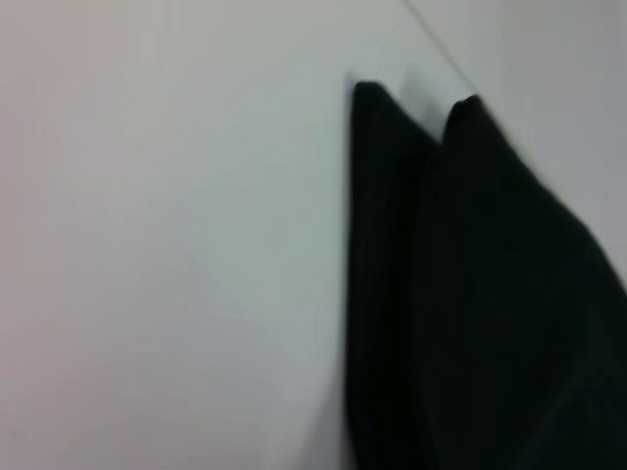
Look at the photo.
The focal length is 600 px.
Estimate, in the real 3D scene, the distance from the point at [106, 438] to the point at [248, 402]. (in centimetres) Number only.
4.6
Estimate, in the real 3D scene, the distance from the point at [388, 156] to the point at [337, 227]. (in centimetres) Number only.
5.2
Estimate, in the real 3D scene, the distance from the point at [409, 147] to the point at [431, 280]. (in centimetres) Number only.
6.6
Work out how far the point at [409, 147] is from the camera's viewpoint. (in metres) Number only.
0.281
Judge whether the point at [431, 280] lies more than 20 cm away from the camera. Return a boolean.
True
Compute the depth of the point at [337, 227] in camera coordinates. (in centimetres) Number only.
23.2
